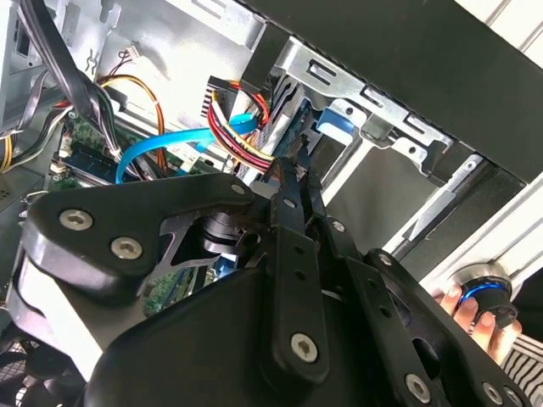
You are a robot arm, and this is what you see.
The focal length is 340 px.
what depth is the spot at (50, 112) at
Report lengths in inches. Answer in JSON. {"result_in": 11.5}
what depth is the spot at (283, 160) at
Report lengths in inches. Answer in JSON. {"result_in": 6.0}
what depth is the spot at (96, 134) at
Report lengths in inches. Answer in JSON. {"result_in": 12.1}
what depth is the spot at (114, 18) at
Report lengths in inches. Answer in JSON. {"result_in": 8.6}
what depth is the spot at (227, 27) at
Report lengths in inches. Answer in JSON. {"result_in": 4.8}
